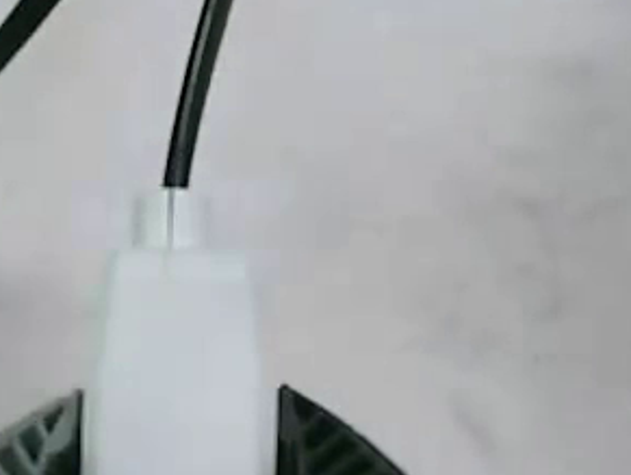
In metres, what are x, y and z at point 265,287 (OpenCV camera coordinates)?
(-0.012, 0.012, 0.229)

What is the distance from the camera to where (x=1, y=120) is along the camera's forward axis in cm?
23.6

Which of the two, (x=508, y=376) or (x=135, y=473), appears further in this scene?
(x=508, y=376)

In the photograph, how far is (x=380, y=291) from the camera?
0.225 meters

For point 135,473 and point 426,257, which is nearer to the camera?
point 135,473

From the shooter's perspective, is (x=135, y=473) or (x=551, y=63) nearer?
(x=135, y=473)

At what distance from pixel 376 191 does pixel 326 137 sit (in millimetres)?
17

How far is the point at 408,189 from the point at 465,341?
3.6 cm

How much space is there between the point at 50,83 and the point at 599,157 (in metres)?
0.126

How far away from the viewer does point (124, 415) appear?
108mm

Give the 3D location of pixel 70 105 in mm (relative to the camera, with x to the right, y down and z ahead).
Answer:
(-59, -32, 233)

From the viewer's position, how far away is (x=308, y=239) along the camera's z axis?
0.742 feet

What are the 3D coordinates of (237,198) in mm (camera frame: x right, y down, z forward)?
(-18, -9, 228)

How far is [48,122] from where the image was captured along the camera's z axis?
0.768 feet

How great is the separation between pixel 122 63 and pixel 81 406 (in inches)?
5.12

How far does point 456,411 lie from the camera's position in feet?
0.735

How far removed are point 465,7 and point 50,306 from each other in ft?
0.391

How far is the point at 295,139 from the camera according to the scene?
8.86 inches

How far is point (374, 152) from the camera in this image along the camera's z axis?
0.222 meters

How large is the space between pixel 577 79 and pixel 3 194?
13.5 centimetres

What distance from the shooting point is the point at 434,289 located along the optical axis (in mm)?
223
